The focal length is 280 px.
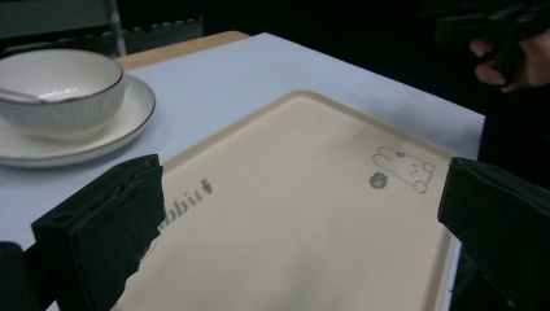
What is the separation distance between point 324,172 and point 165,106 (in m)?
0.231

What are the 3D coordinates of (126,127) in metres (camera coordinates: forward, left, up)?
(0.318, 0.169, 0.032)

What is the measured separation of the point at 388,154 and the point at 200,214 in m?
0.250

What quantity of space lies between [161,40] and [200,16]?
0.631m

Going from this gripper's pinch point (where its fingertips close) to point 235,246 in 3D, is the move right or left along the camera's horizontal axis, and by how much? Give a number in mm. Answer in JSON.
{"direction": "left", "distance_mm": 43}

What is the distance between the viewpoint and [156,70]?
45.6 cm

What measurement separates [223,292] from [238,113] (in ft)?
0.817

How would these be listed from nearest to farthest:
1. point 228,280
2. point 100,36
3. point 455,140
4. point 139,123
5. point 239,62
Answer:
point 228,280
point 139,123
point 455,140
point 239,62
point 100,36

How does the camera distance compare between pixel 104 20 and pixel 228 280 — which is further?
pixel 104 20

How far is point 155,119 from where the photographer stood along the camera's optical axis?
0.356 metres

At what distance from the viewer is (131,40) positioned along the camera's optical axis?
208.2cm

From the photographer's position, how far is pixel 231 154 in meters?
0.322

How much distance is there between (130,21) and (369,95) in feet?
7.401

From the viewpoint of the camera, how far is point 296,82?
1.639 ft

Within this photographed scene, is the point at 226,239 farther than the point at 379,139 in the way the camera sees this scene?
No

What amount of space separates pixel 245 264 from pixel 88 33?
90.35 inches

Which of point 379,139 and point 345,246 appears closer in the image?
point 345,246

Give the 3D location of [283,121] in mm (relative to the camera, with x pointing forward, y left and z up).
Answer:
(394, -12, 48)

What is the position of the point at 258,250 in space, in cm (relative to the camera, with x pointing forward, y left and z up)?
(23.5, 1.4, -7.9)

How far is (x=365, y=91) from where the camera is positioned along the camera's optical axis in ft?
1.673

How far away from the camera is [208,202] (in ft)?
0.871

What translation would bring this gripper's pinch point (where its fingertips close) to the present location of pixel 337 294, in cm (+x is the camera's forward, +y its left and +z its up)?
(10.3, -3.9, -10.0)

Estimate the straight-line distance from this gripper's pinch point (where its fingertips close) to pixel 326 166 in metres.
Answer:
0.225

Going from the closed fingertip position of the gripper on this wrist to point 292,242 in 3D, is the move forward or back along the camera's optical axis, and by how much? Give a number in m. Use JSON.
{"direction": "forward", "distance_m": 0.132}

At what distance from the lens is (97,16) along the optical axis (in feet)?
5.080

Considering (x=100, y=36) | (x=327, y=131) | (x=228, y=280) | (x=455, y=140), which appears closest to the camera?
(x=228, y=280)

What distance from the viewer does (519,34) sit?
0.876 feet
